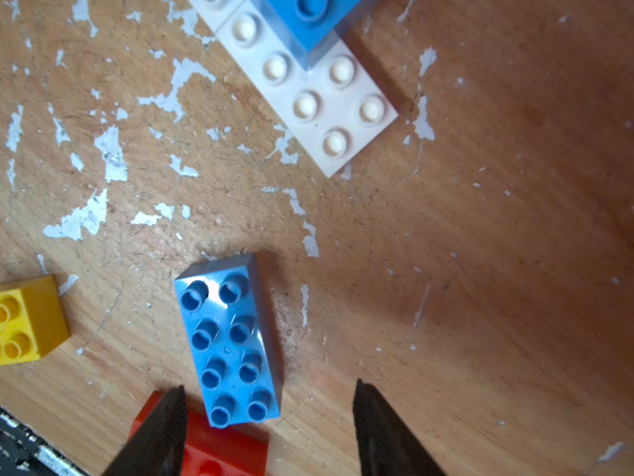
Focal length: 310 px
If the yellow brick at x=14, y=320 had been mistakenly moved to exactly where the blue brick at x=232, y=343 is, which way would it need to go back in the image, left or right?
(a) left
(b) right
a
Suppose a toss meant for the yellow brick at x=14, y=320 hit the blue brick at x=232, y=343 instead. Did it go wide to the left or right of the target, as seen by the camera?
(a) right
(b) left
a
